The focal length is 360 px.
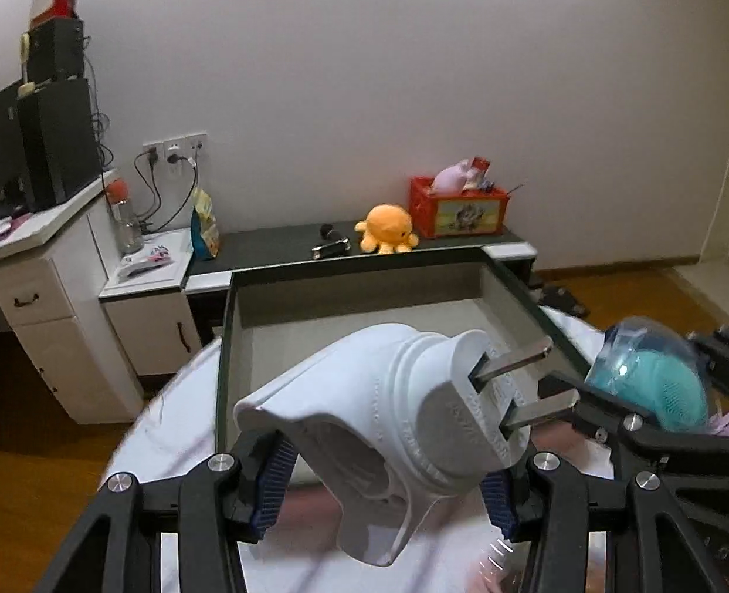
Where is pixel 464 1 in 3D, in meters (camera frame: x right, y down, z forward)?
(0.344, -1.063, 0.941)

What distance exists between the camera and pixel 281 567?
0.584ft

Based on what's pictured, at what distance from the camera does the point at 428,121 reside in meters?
1.203

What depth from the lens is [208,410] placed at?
0.282 metres

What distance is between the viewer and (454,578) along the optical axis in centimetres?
17.1

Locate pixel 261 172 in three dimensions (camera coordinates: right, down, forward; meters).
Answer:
(-0.366, -0.438, 1.193)

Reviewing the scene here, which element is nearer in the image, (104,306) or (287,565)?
(287,565)

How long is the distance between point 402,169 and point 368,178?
0.437ft

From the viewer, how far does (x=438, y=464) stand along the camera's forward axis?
7.5cm

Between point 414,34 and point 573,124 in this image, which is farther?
point 573,124

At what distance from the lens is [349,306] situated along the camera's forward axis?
15.17 inches

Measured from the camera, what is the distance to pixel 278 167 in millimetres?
1196

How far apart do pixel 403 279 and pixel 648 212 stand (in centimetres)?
218.6

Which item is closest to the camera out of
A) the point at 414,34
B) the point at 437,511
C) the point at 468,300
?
the point at 437,511

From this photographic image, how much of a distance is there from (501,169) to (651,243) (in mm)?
1421

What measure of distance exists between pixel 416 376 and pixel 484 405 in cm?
1.7

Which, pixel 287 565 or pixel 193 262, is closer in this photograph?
pixel 287 565

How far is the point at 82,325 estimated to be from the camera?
799 millimetres

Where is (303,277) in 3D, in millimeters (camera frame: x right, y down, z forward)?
(-62, -19, 366)

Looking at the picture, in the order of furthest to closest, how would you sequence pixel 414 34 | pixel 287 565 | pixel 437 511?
pixel 414 34
pixel 437 511
pixel 287 565

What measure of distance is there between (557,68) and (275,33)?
1.120m

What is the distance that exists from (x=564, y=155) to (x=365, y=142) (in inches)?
36.46

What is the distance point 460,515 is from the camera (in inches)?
8.26
